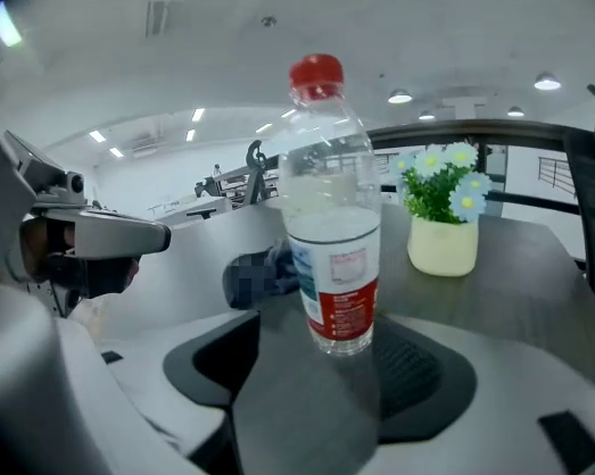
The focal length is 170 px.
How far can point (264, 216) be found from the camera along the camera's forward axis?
2.084ft

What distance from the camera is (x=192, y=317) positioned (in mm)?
212

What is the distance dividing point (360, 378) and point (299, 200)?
141 mm

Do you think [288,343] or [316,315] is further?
[288,343]

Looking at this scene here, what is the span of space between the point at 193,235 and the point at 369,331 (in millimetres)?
649

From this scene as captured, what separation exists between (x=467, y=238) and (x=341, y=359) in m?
0.19

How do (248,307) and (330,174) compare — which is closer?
(330,174)

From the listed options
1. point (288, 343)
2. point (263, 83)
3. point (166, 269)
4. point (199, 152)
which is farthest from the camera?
point (199, 152)

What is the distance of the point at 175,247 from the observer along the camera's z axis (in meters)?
0.51

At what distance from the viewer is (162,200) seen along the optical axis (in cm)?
445.7

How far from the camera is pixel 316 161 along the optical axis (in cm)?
8.2

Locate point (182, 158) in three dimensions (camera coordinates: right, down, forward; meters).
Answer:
(-3.553, -2.338, 4.531)

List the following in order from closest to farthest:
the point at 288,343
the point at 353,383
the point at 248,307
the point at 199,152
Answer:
the point at 353,383
the point at 288,343
the point at 248,307
the point at 199,152

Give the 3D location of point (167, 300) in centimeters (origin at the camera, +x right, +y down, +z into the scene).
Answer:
(-22.4, 10.9, 25.7)

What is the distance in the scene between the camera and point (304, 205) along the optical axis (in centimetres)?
9.1

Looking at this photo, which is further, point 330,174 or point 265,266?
point 265,266

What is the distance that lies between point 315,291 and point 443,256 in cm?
17.9

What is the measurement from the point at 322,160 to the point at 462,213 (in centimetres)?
15.2

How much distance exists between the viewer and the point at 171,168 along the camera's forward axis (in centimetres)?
443.2

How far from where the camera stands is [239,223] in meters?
0.62

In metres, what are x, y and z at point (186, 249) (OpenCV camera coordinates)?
(-0.333, 0.038, 0.478)

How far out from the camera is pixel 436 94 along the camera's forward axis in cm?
253.0

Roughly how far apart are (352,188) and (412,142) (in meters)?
0.54
